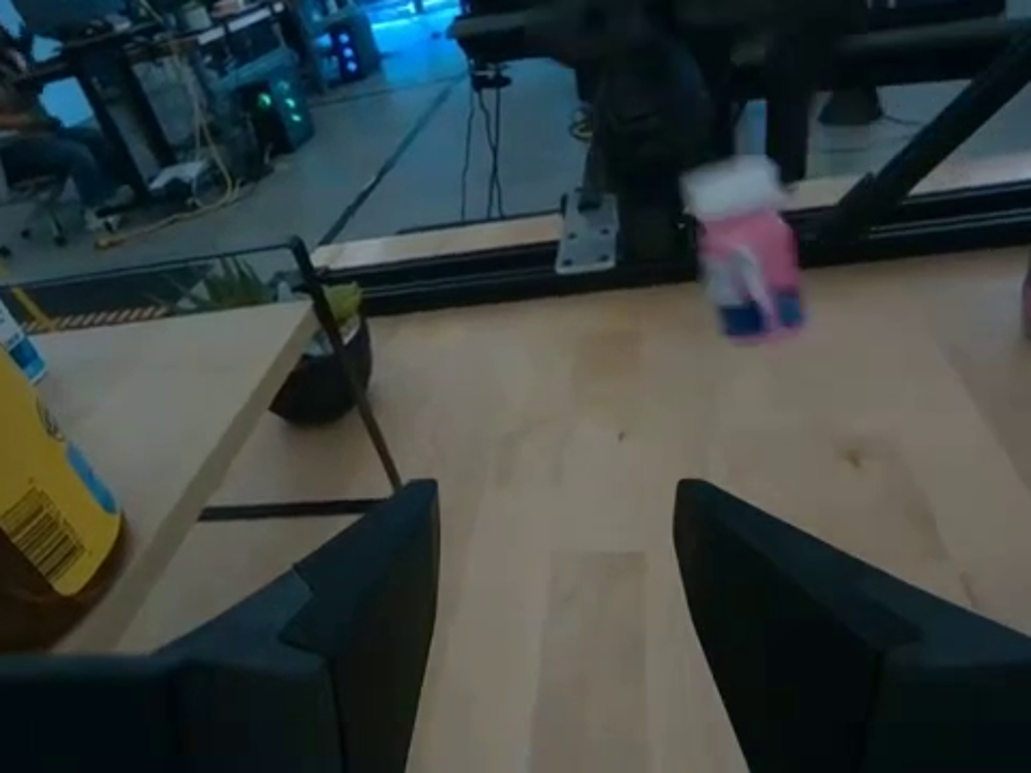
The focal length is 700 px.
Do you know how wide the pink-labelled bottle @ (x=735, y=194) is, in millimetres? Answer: 42 millimetres
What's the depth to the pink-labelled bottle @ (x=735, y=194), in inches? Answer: It's about 12.3 inches away.
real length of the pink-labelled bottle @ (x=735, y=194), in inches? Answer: About 3.3 inches.
